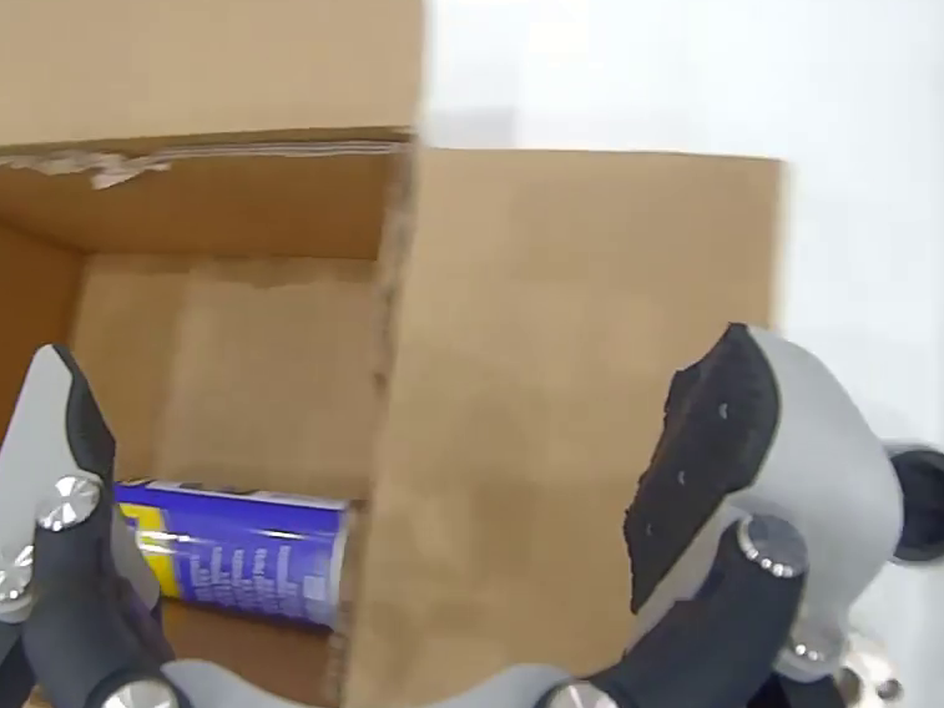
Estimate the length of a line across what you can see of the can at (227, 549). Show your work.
True span ≈ 5.9 cm
Edges: (219, 609), (236, 493)
Span in pixels = √((236 - 219)² + (609 - 493)²) = 117 px
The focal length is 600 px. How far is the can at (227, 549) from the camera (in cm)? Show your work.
Depth = focal length · true span / span in pixels = 600 · 5.9 / 117 = 30.3 cm
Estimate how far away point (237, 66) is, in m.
0.246
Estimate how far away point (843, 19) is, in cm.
33.9
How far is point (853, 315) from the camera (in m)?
0.310
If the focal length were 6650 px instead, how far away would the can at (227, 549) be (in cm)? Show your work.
Depth = focal length · true span / span in pixels = 6650 · 5.9 / 117 = 335.3 cm
